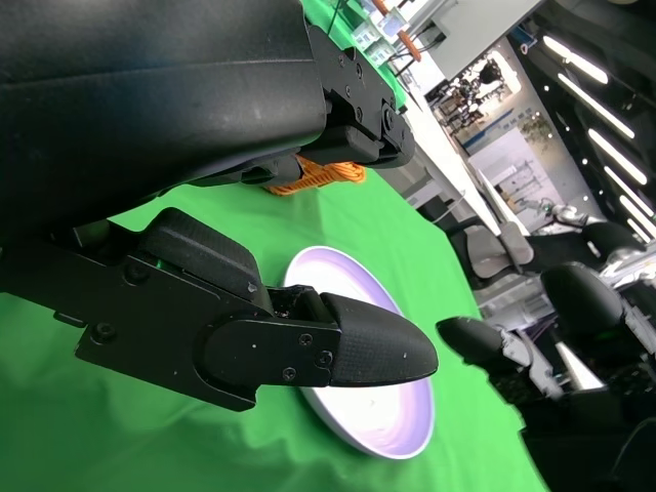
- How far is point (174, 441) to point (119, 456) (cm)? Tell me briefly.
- Somewhere around 3 centimetres.
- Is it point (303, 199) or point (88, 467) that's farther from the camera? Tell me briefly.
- I think point (303, 199).
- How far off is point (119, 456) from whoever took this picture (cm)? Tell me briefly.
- That's 19 centimetres.
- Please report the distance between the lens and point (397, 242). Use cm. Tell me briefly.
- 64 centimetres.
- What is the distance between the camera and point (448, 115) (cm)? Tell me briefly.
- Depth: 559 centimetres.
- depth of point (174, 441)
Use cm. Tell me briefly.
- Looks like 21 centimetres.
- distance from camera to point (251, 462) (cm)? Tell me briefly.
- Somewhere near 24 centimetres.
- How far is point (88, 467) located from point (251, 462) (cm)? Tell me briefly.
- Estimated: 9 centimetres.
